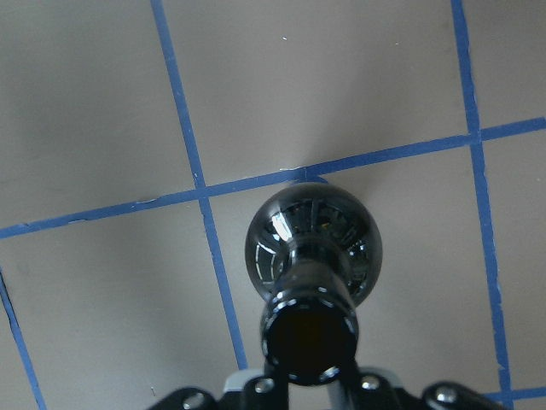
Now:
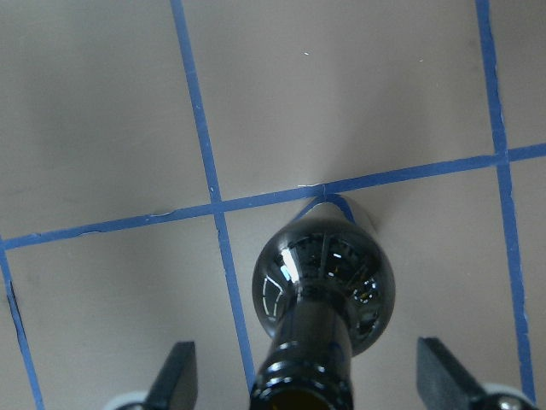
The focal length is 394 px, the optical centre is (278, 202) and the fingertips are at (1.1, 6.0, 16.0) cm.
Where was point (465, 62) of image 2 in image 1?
[439, 45]
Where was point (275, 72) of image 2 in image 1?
[255, 57]
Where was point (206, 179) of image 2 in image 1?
[189, 166]
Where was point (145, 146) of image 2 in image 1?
[127, 134]
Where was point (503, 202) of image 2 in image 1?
[477, 180]
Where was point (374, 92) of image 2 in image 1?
[351, 76]
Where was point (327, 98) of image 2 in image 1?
[306, 83]
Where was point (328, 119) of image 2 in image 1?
[308, 103]
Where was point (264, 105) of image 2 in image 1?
[245, 91]
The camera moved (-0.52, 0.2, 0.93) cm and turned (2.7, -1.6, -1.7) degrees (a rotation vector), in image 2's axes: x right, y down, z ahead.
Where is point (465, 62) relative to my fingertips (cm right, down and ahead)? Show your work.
Same point in image 1: (439, 45)
Lens distortion: small
Corrected for the turn = (439, 45) rotated by (-2.7, 1.6, 1.7) degrees = (453, 69)
Parallax in x = 453 - 465 = -12 px
Pixels from centre = 453 - 278 = 175 px
Depth = (focal length · move right - pixels from centre · move ahead) / parallax = (394 · (-0.52) - 175 · 0.93) / (-12) = (-204.88 - 162.75) / (-12) = -367.63 / (-12) = 30.6 cm
Right of the camera = (x - centre x) · depth / focal length = (465 - 278) · 30.6 / 394 = 14.5 cm
Down from the camera = (y - centre y) · depth / focal length = (62 - 202) · 30.6 / 394 = -10.9 cm
From the fingertips = (right, down, depth) - fingertips = (14.5, -10.9, 30.6) - (1.1, 6.0, 16.0) = (13.4, -16.9, 14.6) cm
Between the fingers? no
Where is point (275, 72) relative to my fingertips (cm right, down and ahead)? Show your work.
Same point in image 1: (255, 57)
Lens distortion: small
Corrected for the turn = (255, 57) rotated by (-2.7, 1.6, 1.7) degrees = (270, 77)
Parallax in x = 270 - 275 = -5 px, too small to triangulate
Depth ≈ 33.6 cm
Right of the camera = (x - centre x) · depth / focal length = (275 - 278) · 33.6 / 394 = -0.3 cm
Down from the camera = (y - centre y) · depth / focal length = (72 - 202) · 33.6 / 394 = -11.1 cm
From the fingertips = (right, down, depth) - fingertips = (-0.3, -11.1, 33.6) - (1.1, 6.0, 16.0) = (-1.4, -17.1, 17.6) cm
Between the fingers? no
